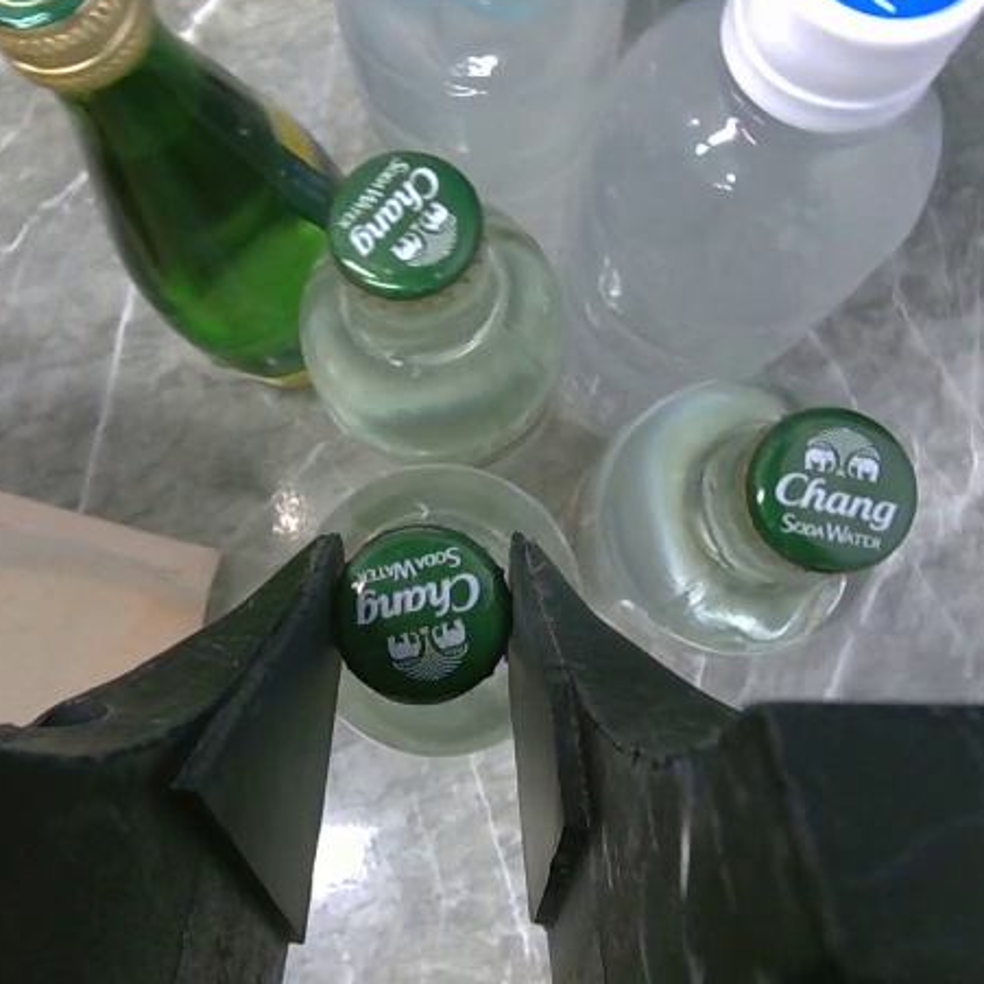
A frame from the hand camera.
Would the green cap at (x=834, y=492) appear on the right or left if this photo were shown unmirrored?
right

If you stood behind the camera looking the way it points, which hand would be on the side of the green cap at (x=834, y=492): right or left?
right

